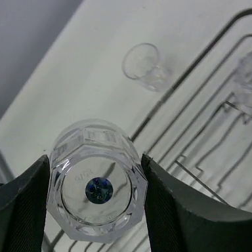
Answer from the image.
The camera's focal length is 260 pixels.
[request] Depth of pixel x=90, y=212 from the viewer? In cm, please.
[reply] Roughly 12.6 cm.
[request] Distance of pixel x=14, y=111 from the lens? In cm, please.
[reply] Roughly 65.9 cm.
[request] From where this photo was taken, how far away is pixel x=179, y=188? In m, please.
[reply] Roughly 0.099 m.
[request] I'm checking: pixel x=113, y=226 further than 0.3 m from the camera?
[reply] No.
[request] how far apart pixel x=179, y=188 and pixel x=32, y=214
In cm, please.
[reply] Roughly 5.9 cm.
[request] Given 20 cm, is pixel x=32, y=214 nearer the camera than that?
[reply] Yes.
